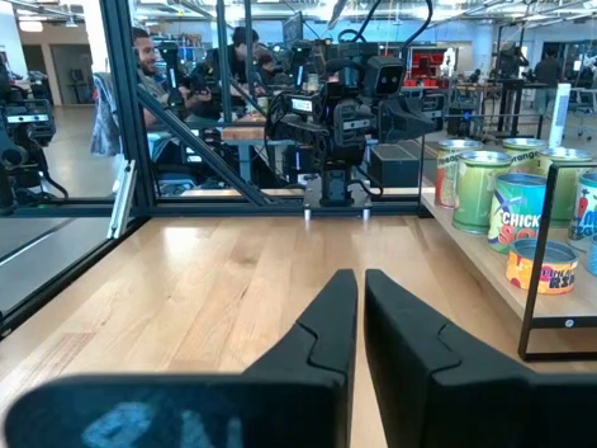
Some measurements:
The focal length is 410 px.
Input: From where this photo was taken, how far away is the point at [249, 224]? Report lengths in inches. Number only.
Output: 28.9
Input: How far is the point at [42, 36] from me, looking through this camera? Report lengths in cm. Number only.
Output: 400.4
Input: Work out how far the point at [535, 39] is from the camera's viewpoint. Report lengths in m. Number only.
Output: 4.274
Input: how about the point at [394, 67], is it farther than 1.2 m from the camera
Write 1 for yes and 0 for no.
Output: 0
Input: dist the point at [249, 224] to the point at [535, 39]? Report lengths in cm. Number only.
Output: 486.3
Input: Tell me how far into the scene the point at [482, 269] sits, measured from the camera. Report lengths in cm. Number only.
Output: 44.6
